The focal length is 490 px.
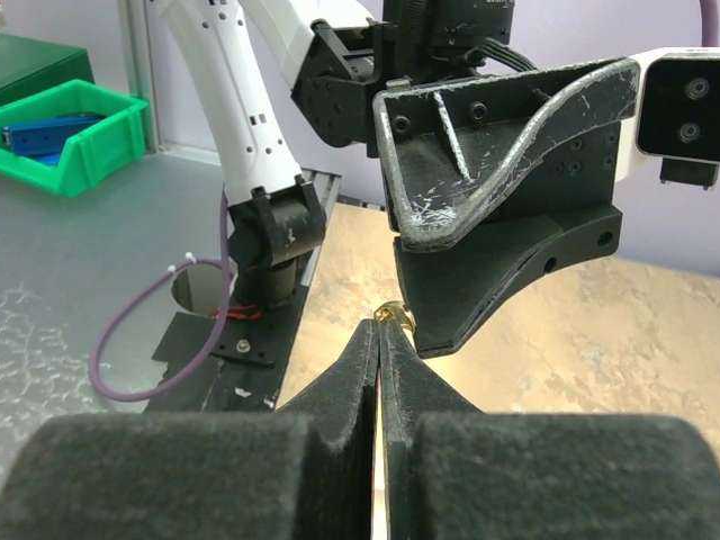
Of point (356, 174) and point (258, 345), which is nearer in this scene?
point (258, 345)

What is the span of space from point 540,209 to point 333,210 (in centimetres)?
54.5

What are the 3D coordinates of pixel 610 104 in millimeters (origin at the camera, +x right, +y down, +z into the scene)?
(94, -63, 180)

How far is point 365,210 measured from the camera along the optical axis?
74.9 centimetres

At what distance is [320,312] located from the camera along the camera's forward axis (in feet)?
1.878

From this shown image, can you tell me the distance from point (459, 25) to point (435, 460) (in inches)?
10.15

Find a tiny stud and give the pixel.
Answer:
(390, 314)

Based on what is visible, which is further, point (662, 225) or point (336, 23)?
point (662, 225)

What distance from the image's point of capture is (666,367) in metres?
0.586

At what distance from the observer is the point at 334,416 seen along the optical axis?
75 millimetres

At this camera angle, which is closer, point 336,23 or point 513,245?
point 513,245

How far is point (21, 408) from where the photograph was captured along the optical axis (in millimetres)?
425

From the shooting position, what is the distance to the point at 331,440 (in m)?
0.043

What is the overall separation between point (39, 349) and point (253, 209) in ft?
0.795

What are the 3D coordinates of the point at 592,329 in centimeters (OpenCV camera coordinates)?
(30.3, 7.7, 61.9)

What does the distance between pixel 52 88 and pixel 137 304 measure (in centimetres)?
38.4

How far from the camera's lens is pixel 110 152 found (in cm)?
67.8

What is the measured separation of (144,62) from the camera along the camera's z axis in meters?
0.686
